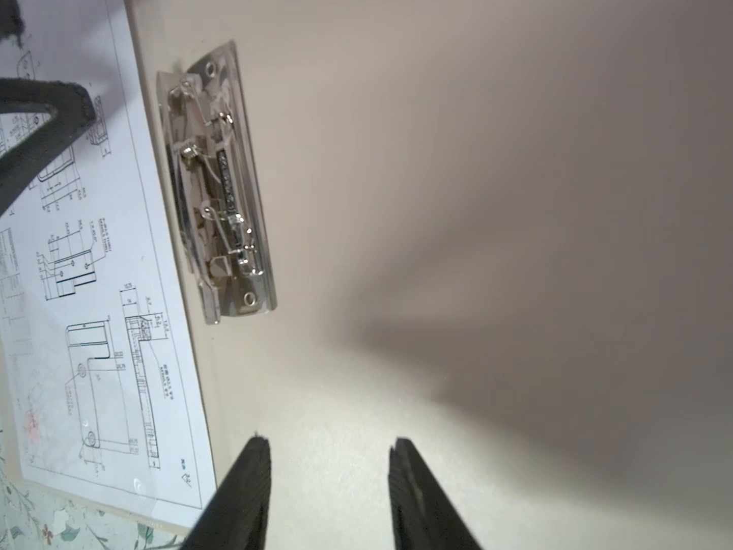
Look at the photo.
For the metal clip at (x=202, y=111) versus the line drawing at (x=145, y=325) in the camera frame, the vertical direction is up.
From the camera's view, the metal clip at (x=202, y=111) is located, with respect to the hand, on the left.
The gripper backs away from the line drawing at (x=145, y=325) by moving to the right.
